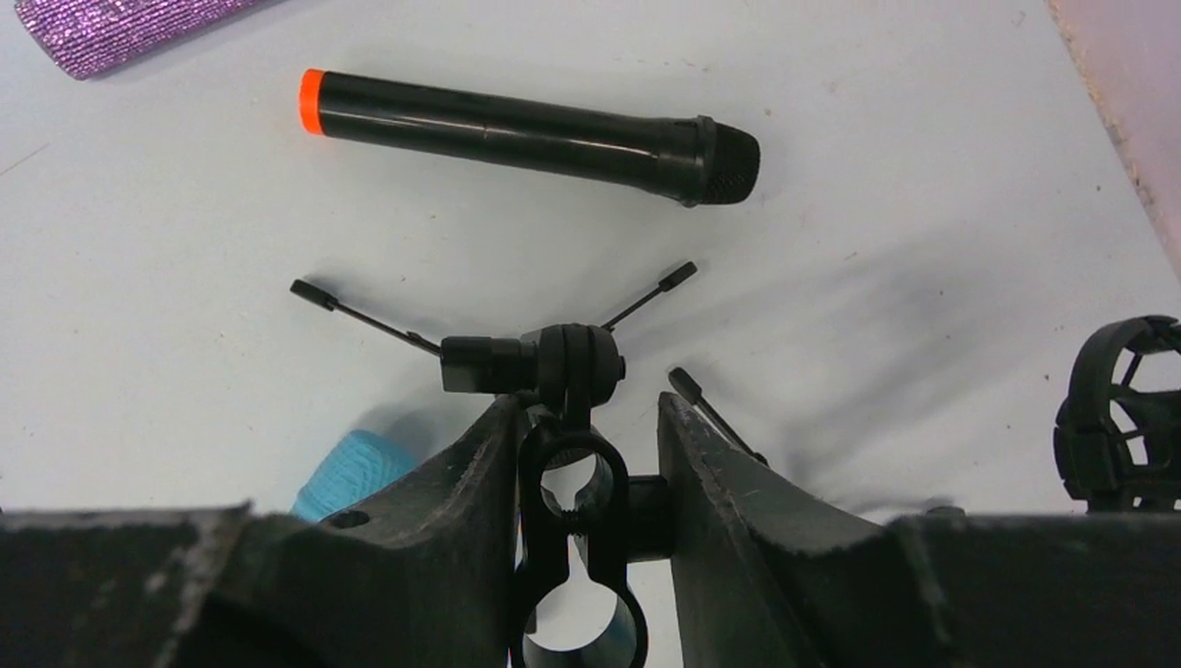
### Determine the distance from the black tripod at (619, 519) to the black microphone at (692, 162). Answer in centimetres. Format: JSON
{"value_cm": 23.8}

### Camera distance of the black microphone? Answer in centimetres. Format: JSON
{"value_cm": 31.7}

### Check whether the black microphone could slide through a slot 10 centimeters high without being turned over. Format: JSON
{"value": true}

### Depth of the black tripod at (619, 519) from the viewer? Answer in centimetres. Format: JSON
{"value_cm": 12.3}

